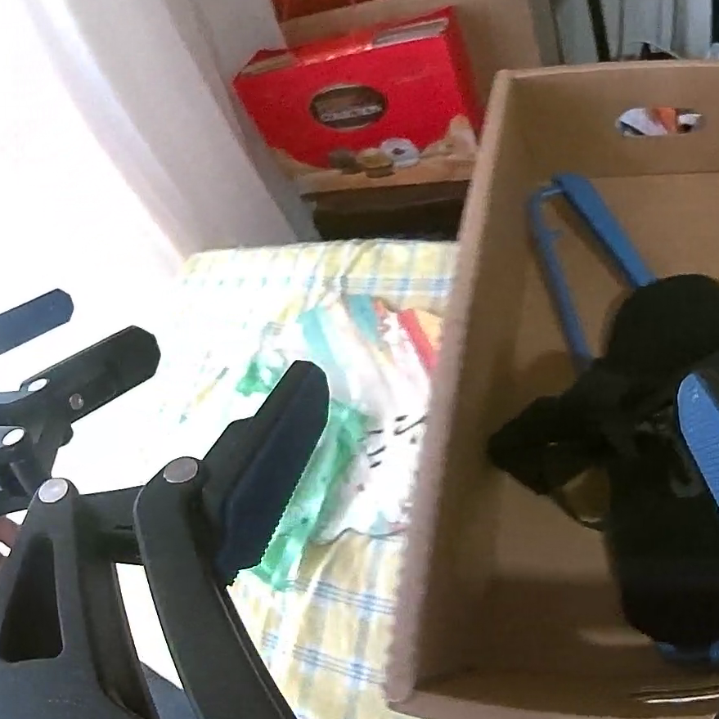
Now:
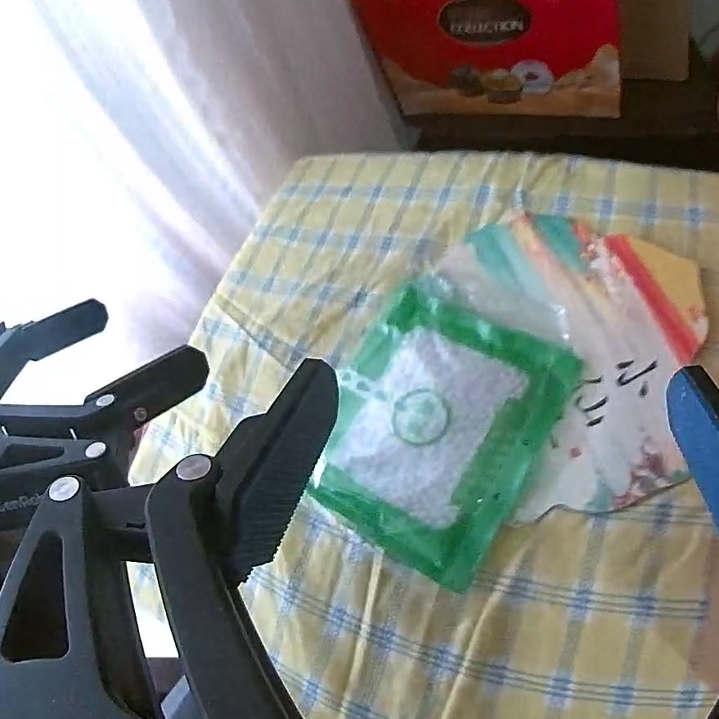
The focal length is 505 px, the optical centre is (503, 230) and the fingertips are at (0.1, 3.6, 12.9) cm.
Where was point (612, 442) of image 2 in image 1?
[387, 481]
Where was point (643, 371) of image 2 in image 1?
[414, 424]
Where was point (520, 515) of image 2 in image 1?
[322, 535]
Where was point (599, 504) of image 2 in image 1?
[377, 528]
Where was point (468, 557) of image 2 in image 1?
[286, 565]
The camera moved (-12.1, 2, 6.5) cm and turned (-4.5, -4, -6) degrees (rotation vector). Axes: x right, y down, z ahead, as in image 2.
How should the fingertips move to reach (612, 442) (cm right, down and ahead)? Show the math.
Same point in image 1: (387, 481)
Lens distortion: too large to triangulate
Depth ≈ 23.2 cm
Right of the camera ≈ 5.4 cm
Down from the camera ≈ 10.6 cm
Offset = (right, down, depth) - fingertips = (5.4, 10.6, 23.2) - (0.1, 3.6, 12.9) = (5.3, 7.0, 10.3) cm
Would closing now pinch that exact spot? no
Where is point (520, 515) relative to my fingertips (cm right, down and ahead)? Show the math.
Same point in image 1: (322, 535)
Lens distortion: too large to triangulate
Depth ≈ 21.7 cm
Right of the camera ≈ 0.8 cm
Down from the camera ≈ 13.8 cm
Offset = (right, down, depth) - fingertips = (0.8, 13.8, 21.7) - (0.1, 3.6, 12.9) = (0.7, 10.2, 8.8) cm
Would closing now pinch that exact spot? no
